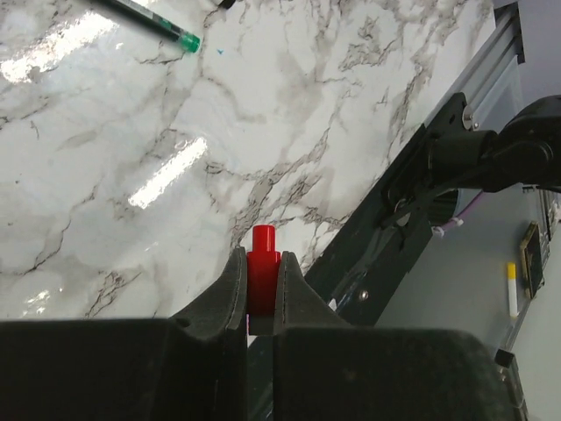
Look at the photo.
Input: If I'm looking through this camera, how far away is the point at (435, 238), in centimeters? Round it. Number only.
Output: 43
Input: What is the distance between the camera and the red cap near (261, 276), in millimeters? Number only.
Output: 112
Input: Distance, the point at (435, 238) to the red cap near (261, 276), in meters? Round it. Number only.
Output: 0.38
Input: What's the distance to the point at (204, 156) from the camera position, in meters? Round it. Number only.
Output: 0.22
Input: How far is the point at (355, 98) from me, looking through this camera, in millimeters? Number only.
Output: 309
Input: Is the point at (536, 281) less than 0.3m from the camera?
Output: no
